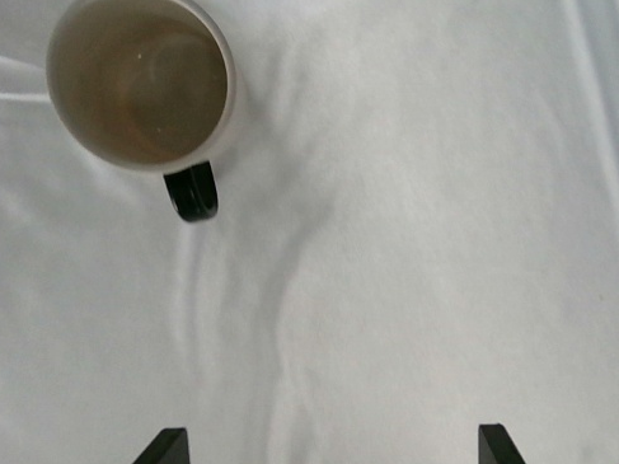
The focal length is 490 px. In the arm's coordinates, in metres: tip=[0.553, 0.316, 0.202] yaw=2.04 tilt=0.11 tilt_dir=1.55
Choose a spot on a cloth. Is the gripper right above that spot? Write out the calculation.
Cloth: pixel (442, 251)
Where the gripper would land: (323, 287)
Offset right in the picture ≈ 0.091 m
Offset up in the picture ≈ 0.025 m
Picture right, in the arm's axes = (cos(yaw), sin(yaw)) = (cos(2.04), sin(2.04)) = (-0.452, 0.892)
Picture up, in the arm's axes = (-sin(yaw), cos(yaw)) = (-0.892, -0.452)
Move = offset right × picture right + offset up × picture up = 0.091 × (-0.452, 0.892) + 0.025 × (-0.892, -0.452) = (-0.063, 0.070) m
Target = tip + move = (0.553, 0.316) + (-0.063, 0.070) = (0.490, 0.386) m
Distance to move = √((-0.063)² + 0.070²) = 0.094 m
Lined up (within 0.02 m)? 0.094 ≥ 0.02, so no
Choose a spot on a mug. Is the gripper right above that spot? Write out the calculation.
Mug: pixel (145, 89)
Where the gripper would land: (323, 287)
Offset right in the picture ≈ -0.115 m
Offset up in the picture ≈ 0.142 m
Picture right, in the arm's axes = (cos(yaw), sin(yaw)) = (cos(2.04), sin(2.04)) = (-0.452, 0.892)
Picture up, in the arm's axes = (-sin(yaw), cos(yaw)) = (-0.892, -0.452)
Move = offset right × picture right + offset up × picture up = -0.115 × (-0.452, 0.892) + 0.142 × (-0.892, -0.452) = (-0.075, -0.167) m
Target = tip + move = (0.553, 0.316) + (-0.075, -0.167) = (0.478, 0.149) m
Distance to move = √((-0.075)² + (-0.167)²) = 0.183 m
Lined up (within 0.02 m)? 0.183 ≥ 0.02, so no
